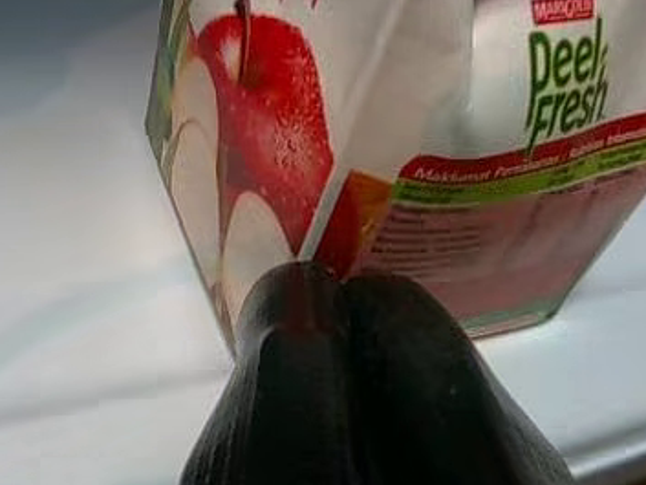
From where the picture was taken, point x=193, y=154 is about 128 mm away.
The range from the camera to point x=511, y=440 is 65 mm.
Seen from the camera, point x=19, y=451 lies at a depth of 99 mm.
